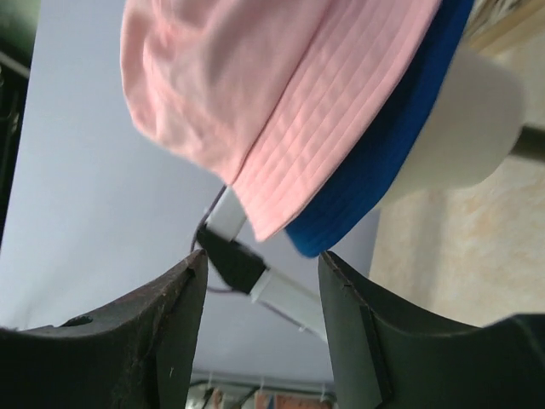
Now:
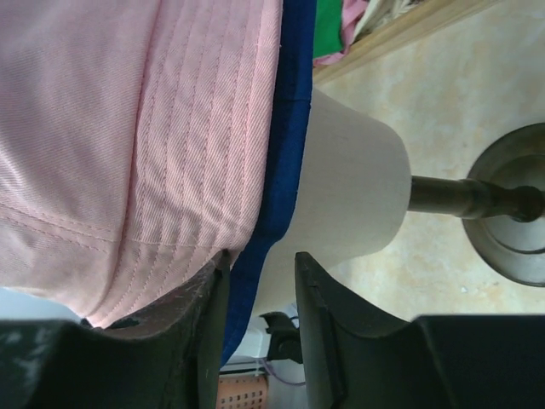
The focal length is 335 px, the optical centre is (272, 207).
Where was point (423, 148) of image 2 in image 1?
hidden
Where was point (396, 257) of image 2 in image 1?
[492, 259]
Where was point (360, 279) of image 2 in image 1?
[448, 287]
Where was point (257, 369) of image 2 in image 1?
[323, 393]
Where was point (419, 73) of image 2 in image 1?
[519, 75]
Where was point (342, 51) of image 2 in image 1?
hidden
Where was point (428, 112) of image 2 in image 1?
[530, 109]
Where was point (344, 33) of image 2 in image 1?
hidden
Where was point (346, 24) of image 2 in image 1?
hidden
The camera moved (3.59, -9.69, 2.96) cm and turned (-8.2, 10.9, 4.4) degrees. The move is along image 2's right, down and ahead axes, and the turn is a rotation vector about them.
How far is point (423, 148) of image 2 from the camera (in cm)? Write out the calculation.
In image 1: hidden, so can't triangulate
Estimated depth ≈ 47.1 cm
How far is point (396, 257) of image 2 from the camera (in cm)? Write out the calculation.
In image 1: (492, 259)
Lens distortion: small
With the camera's turn undone = (492, 259) rotated by (8.2, -10.9, -4.4) degrees = (410, 195)
Parallax in y = 195 - 257 = -62 px
Pixels from centre = 195 - 207 = -12 px
Depth = (focal length × move down - pixels from centre × move ahead) / parallax = (335 × (-9.69) - (-12) × 2.96) / (-62) = (-3246.15 - (-35.52)) / (-62) = -3210.63 / (-62) = 51.8 cm
